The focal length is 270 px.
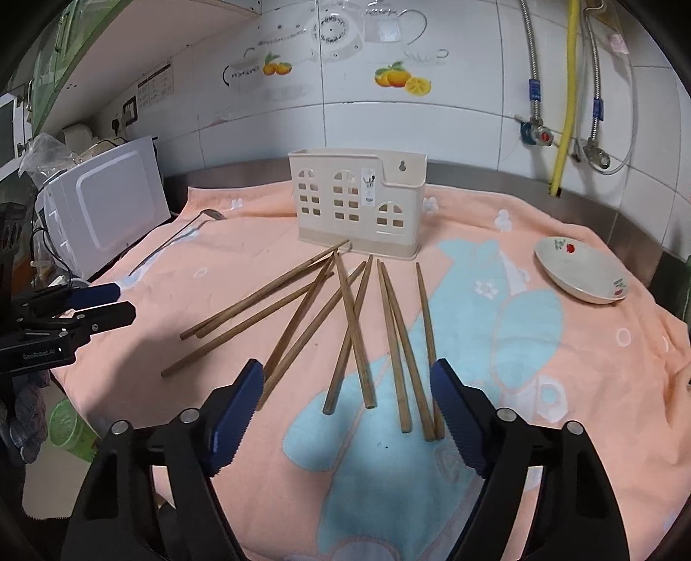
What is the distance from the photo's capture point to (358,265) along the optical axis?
0.358 meters

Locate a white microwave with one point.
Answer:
(103,207)

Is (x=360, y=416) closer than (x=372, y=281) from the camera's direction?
Yes

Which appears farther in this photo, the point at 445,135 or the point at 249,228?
the point at 249,228

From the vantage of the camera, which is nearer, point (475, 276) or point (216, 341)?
point (216, 341)

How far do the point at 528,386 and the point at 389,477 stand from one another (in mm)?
148

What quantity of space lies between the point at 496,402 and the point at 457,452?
0.188 feet

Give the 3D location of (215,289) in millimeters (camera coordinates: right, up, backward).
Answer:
(-174, 6, -329)

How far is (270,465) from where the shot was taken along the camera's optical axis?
0.517ft

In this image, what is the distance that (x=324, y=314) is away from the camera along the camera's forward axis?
0.918 ft

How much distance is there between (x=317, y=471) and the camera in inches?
6.12

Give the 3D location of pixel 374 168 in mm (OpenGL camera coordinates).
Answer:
(37, 154, -303)

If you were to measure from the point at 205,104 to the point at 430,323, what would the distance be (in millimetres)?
659

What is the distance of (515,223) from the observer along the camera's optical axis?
0.407 m

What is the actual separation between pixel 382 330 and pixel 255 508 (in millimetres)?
199

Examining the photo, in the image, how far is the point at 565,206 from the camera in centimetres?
35.8

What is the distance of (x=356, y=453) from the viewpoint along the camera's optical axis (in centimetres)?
16.6

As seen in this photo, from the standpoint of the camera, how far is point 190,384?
210 mm

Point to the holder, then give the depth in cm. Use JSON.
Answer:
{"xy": [356, 200], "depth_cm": 34.0}

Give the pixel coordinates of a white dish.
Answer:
(580, 276)
